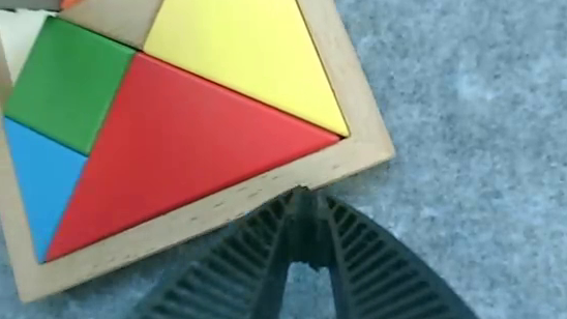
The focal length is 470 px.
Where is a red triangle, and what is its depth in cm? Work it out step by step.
Pixel: (181, 138)
Edges: (135, 57), (193, 200)
Size in the image = √((193 - 135)² + (200 - 57)²) = 154 px
Physical size ≈ 4.7 cm
Depth = focal length · physical size / size in the image = 470 · 4.7 / 154 = 14.3 cm
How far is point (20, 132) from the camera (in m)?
0.14
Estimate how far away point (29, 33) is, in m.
0.16
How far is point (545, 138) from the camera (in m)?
0.13
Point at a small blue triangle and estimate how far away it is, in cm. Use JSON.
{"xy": [49, 168], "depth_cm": 14.2}
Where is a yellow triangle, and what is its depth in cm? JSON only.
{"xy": [230, 26], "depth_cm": 13.8}
